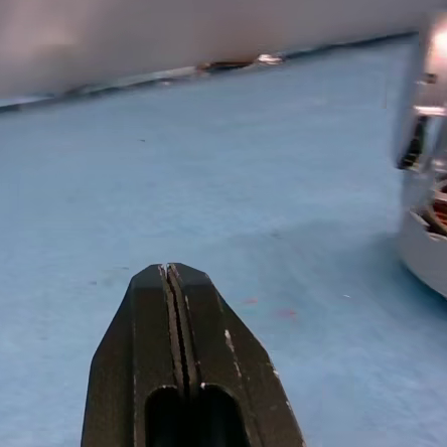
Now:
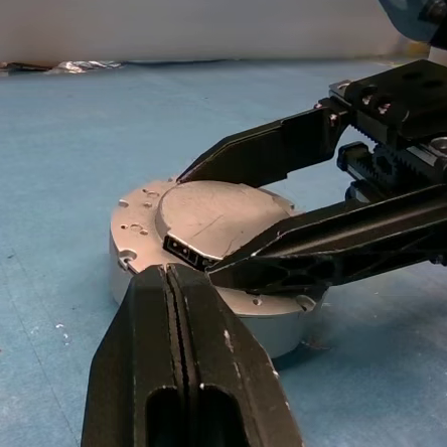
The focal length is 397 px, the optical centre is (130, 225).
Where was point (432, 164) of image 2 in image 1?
out of view
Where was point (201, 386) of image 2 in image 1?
on the gripper
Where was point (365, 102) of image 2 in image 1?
out of view
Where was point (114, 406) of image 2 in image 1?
on the gripper
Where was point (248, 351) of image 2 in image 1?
on the gripper
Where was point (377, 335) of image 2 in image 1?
out of view
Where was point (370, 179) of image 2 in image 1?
out of view
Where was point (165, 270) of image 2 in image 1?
on the gripper
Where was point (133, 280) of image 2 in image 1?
on the gripper
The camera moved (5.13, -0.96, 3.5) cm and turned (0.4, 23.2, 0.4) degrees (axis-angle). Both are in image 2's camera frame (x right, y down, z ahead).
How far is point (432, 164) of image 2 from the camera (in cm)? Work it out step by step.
In image 1: out of view, so can't triangulate
Depth by eye ≈ 12.5 cm
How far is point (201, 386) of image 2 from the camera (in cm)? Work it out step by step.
In image 1: it moves with the camera, so can't triangulate
Depth by eye ≈ 5.9 cm
